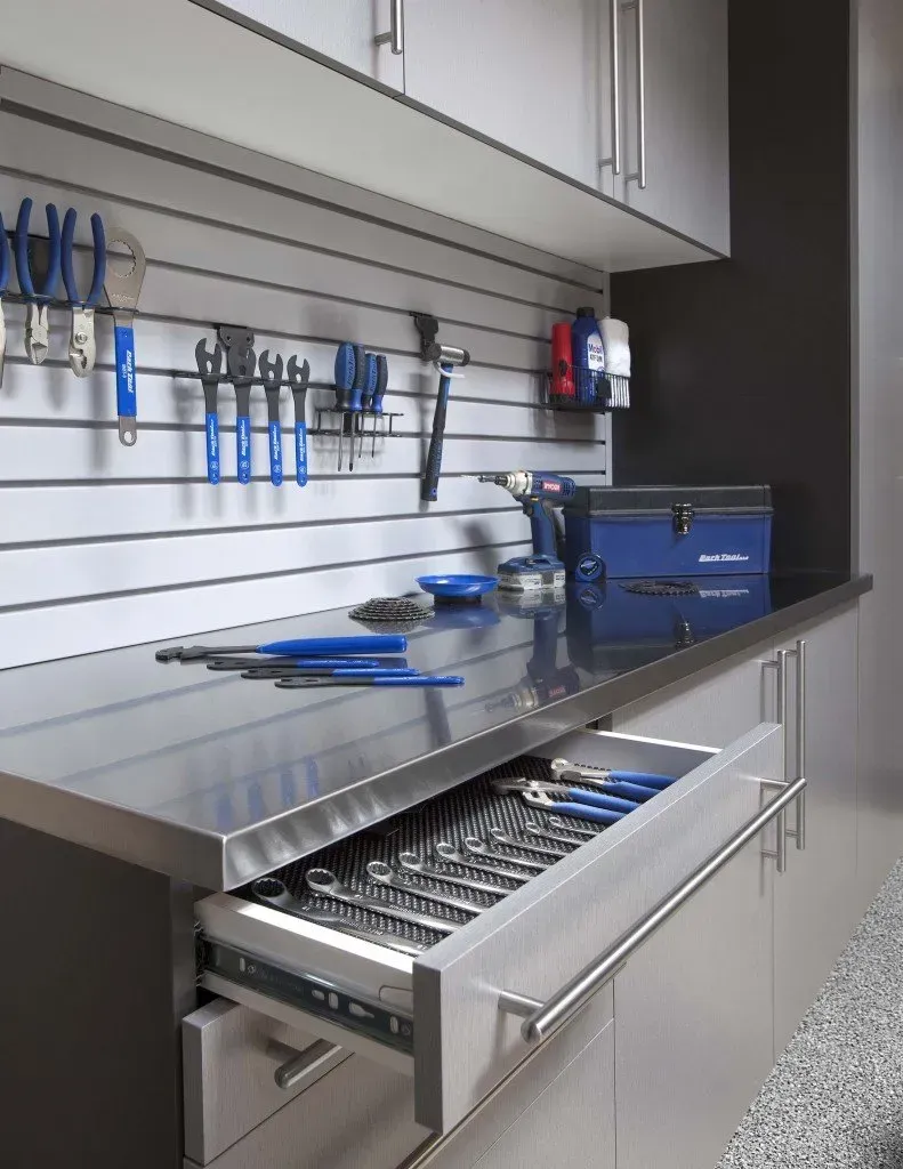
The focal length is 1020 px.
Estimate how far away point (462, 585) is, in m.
1.84
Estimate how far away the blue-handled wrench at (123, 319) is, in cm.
135.5
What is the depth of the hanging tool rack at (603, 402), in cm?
239.5
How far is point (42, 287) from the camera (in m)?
1.26
